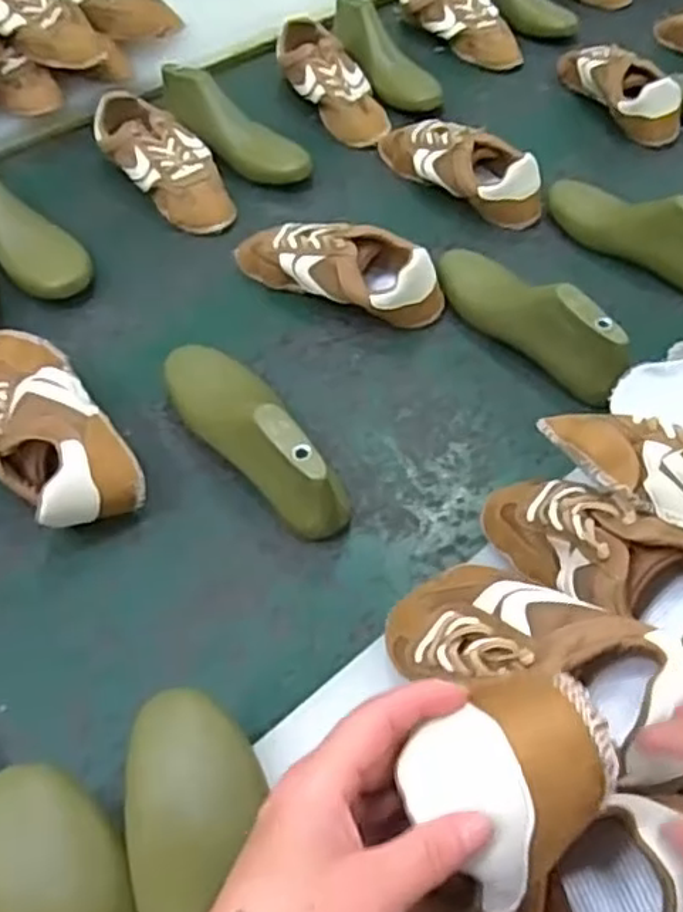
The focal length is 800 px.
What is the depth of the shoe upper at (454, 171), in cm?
97.6
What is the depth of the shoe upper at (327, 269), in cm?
86.4
